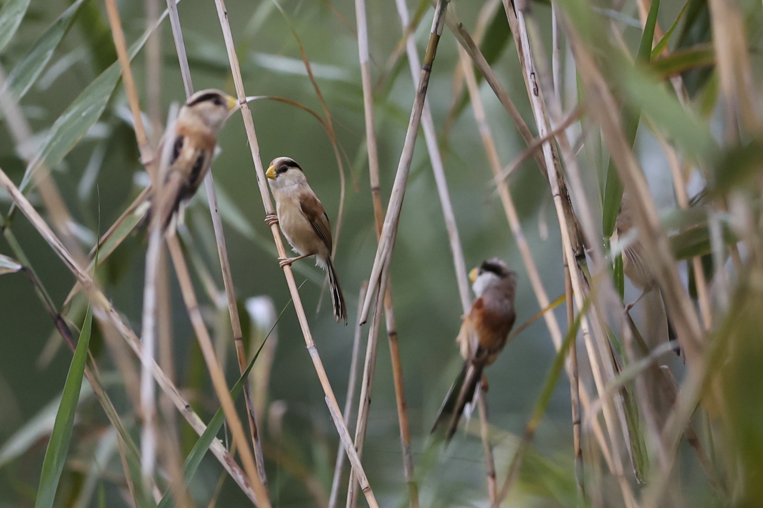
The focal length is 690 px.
Report the depth value at pixel 308,247. A rough figure will do.
608mm
Between pixel 753,379 and the bird @ 480,336, how much farther out is the latter? A rough figure will do.
234mm
Please report the distance between the lens and the blade of grass @ 80,116. A rough figure will do.
581mm
Need depth of pixel 286,176 from the camera. A rough figure will do.
576mm
How far do you reckon the bird @ 480,336 is from the blade of grass @ 80,116? A rough figure will do.
391mm
